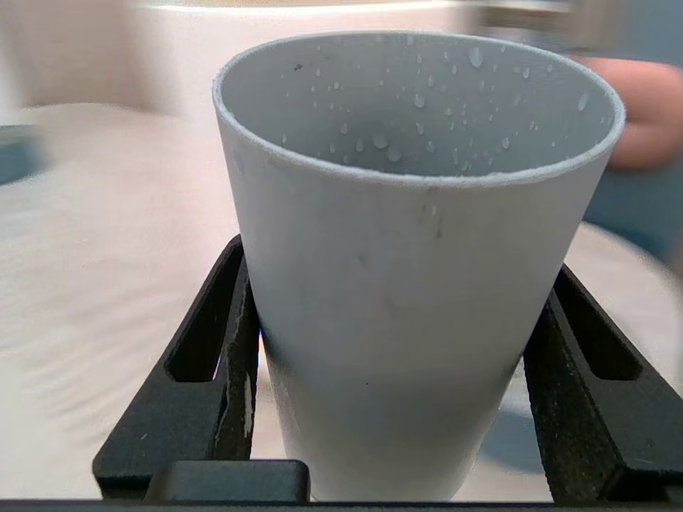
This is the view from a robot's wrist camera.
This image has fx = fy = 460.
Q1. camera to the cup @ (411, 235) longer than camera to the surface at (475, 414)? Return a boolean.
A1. False

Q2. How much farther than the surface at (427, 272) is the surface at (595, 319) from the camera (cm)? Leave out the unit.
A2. 2.7

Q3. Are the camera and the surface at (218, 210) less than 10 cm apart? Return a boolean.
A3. False

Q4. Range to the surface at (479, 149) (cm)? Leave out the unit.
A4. 11.3

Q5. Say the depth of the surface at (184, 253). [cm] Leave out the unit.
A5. 49.1

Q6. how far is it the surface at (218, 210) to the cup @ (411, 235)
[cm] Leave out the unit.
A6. 20.1

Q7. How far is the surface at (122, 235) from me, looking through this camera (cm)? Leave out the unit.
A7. 52.6

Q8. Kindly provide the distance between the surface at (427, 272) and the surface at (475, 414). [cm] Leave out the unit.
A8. 4.5

